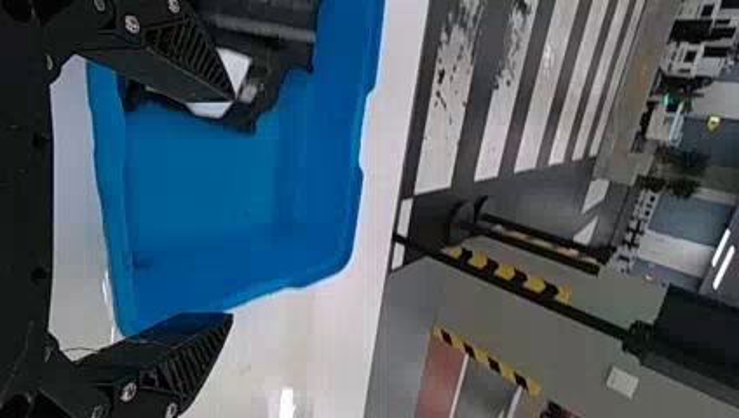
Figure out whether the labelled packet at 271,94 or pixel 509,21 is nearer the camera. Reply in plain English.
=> Measured from the camera, the closer of pixel 509,21 and the labelled packet at 271,94 is the labelled packet at 271,94.
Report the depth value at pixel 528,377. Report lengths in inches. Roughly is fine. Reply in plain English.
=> From the viewpoint of this photo, pixel 528,377 is 93 inches away.
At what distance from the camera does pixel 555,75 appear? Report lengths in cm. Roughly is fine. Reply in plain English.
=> The range from the camera to pixel 555,75 is 322 centimetres.
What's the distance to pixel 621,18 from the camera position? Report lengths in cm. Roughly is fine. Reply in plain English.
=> Pixel 621,18 is at a depth of 429 centimetres.
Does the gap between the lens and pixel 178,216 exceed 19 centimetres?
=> Yes
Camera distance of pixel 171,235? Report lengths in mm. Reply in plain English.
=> The z-distance from the camera to pixel 171,235 is 341 millimetres.
